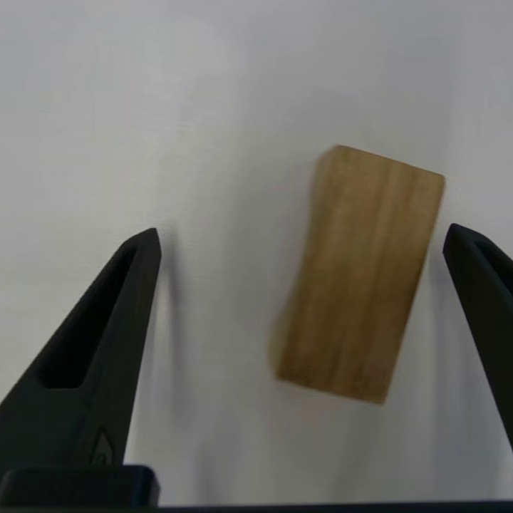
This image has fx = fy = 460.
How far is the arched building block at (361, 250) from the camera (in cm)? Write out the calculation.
True span ≈ 6.0 cm
Opposite edges: (326, 392), (385, 157)
Apparent span = √((385 − 326)² + (392 − 157)²) = 242 px
Distance from the camera = focal length × true span / apparent span = 460 × 6.0 / 242 = 11.4 cm
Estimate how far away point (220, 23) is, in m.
0.127
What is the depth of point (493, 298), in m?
0.096
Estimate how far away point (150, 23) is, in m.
0.125
